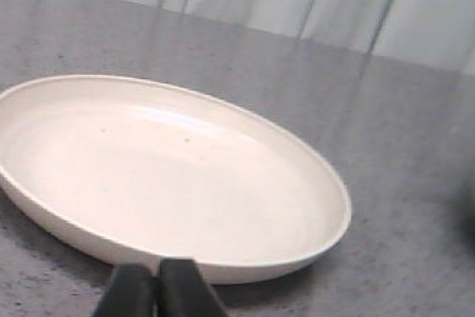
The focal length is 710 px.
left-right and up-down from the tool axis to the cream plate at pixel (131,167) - 0.7 cm to the left, 9.3 cm down
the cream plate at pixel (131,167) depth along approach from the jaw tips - 26.0 cm
